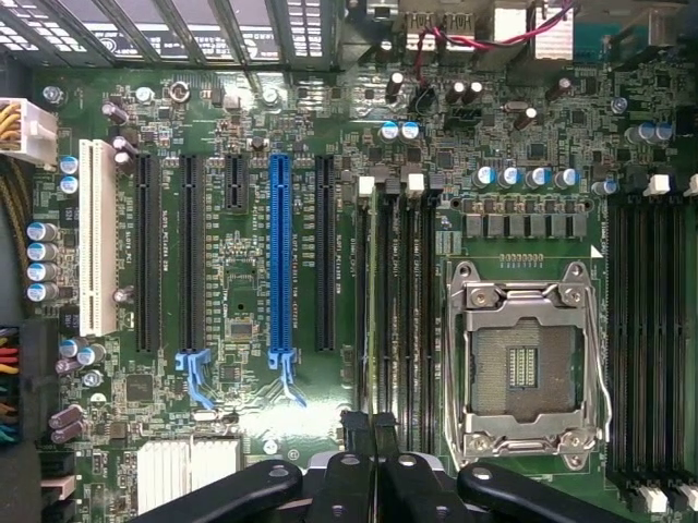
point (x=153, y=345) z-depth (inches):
7.7
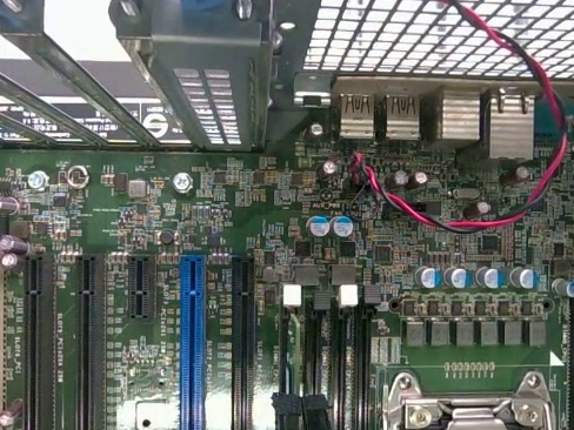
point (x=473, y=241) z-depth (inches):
7.8
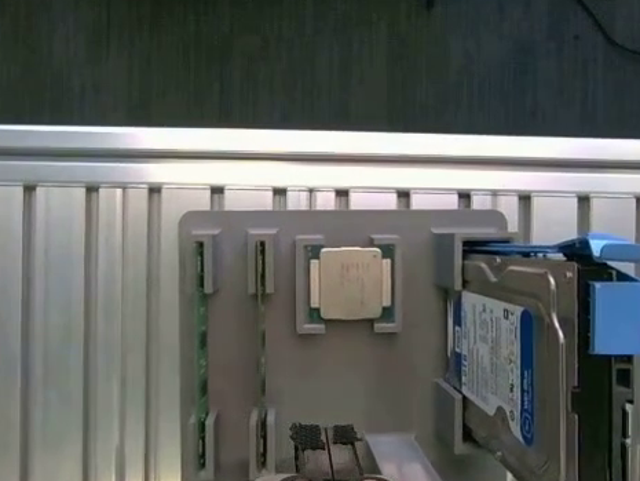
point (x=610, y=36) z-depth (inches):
49.9
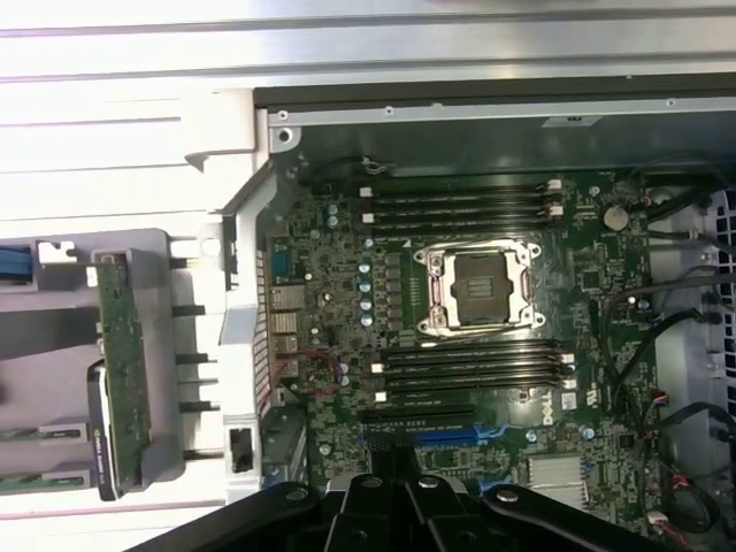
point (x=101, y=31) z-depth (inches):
14.9
